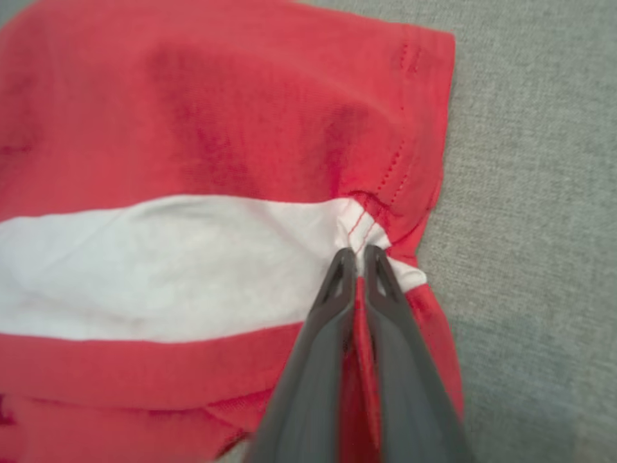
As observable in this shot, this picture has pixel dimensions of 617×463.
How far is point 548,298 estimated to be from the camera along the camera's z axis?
0.260 ft

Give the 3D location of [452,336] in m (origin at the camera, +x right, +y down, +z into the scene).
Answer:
(0.040, 0.030, 0.084)

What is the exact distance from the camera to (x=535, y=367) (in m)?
0.076

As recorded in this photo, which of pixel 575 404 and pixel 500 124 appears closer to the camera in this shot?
pixel 575 404

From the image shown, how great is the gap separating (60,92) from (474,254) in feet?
0.610

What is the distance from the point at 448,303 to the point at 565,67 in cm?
9.0

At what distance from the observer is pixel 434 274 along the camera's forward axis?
9.2cm

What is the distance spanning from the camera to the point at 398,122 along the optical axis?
3.98 inches

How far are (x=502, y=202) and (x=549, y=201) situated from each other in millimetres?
13

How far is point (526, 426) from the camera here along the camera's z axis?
74 mm

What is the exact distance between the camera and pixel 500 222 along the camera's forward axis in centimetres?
8.9

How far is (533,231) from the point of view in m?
0.085

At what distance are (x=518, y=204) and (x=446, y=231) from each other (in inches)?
0.89

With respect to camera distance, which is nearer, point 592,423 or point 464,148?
point 592,423

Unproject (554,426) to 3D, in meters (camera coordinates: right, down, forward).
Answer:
(0.062, 0.050, 0.072)

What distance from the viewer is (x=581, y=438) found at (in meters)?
0.069
